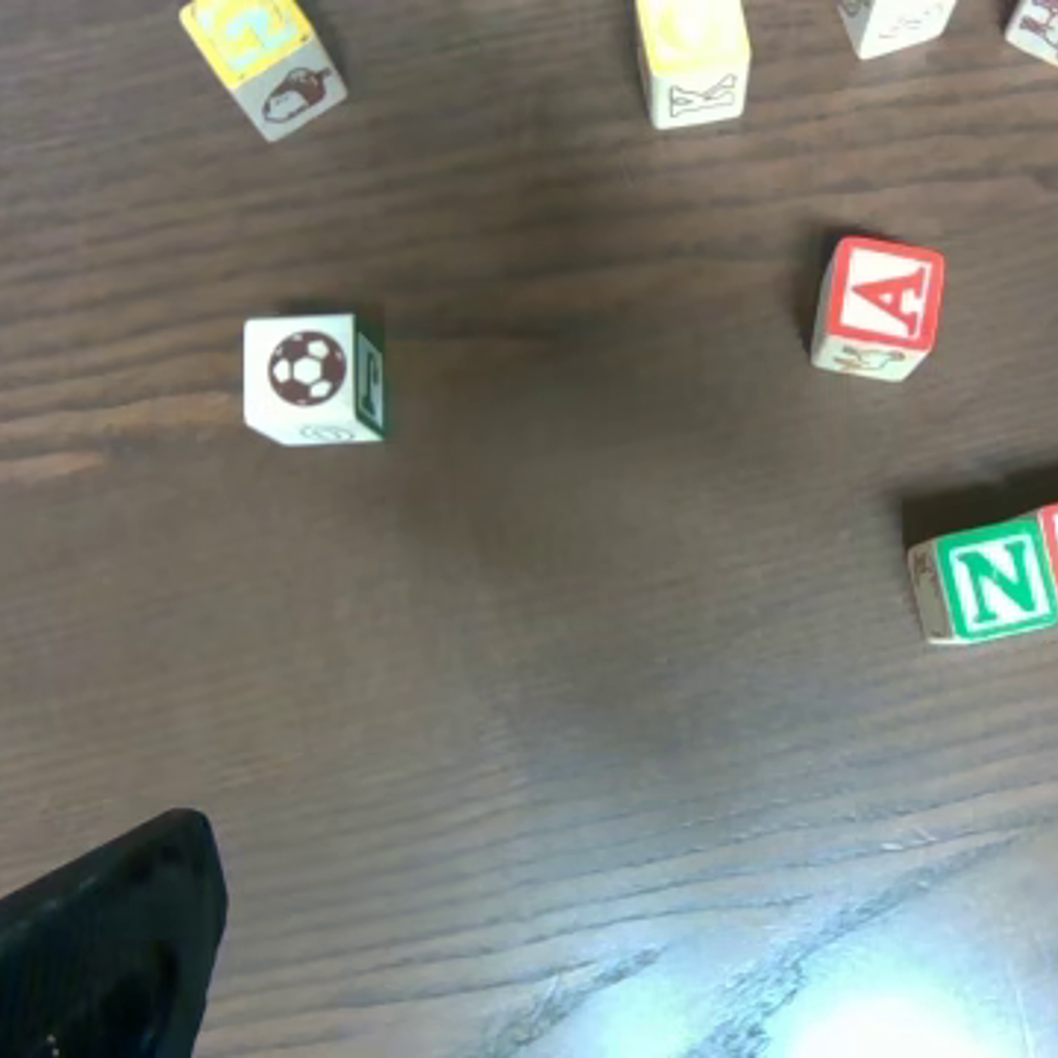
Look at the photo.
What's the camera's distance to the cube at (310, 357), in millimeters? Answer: Relative to the camera, the cube at (310, 357) sits at a depth of 258 millimeters.
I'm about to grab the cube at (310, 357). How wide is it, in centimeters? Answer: The real width of the cube at (310, 357) is roughly 3.7 centimeters.
